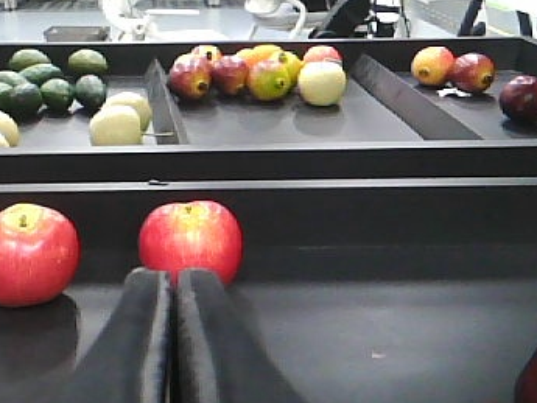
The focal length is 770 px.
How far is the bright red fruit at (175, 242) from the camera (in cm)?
71.8
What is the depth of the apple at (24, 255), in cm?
71.7
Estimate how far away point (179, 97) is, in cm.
138.9
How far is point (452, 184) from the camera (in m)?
0.81
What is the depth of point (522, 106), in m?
1.21
